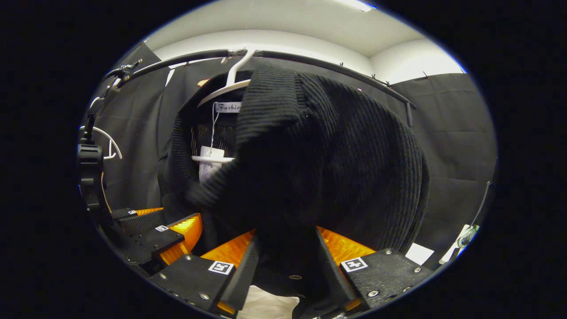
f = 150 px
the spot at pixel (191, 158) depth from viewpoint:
18 cm
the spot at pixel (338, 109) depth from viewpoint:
10 cm
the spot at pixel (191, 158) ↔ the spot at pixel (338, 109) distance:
20 cm
